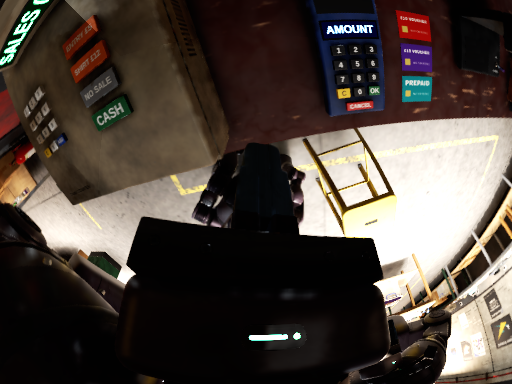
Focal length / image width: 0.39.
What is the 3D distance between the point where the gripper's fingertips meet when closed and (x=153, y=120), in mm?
167

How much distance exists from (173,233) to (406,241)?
289.5cm

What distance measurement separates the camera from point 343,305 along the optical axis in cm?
5.5

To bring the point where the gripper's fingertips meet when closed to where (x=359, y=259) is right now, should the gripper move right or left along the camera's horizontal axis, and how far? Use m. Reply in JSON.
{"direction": "right", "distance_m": 0.039}

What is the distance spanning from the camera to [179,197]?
1630 mm

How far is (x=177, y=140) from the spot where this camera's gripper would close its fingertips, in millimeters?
149

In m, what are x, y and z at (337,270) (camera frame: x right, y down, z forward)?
(0.029, 0.028, 0.064)

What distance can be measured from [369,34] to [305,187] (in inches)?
53.67

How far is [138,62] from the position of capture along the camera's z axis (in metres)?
0.17

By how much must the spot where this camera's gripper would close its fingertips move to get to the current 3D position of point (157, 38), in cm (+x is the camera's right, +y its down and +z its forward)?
(-10.5, -14.5, 2.0)

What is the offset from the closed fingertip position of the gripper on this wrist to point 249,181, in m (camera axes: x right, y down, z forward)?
(-0.004, 0.012, -0.038)

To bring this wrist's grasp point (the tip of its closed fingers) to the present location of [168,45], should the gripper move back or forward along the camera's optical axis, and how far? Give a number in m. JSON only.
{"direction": "forward", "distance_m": 0.029}

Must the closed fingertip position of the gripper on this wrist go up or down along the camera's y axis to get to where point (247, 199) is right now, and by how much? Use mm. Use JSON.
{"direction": "down", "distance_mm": 20}

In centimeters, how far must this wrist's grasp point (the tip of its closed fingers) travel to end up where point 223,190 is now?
73.8

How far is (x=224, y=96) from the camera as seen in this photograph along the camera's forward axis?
0.32m

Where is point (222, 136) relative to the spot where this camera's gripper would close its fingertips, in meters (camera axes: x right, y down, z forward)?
(-0.053, -0.070, 0.173)

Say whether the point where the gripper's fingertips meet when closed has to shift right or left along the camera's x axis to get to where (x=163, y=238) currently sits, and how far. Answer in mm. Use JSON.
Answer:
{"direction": "left", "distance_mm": 31}

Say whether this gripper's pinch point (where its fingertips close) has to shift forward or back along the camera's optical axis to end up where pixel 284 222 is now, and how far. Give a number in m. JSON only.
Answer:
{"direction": "back", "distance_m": 0.050}

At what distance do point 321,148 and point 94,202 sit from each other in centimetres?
231.6

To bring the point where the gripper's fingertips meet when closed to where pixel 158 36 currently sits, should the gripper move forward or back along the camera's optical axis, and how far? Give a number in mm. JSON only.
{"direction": "forward", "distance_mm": 18}
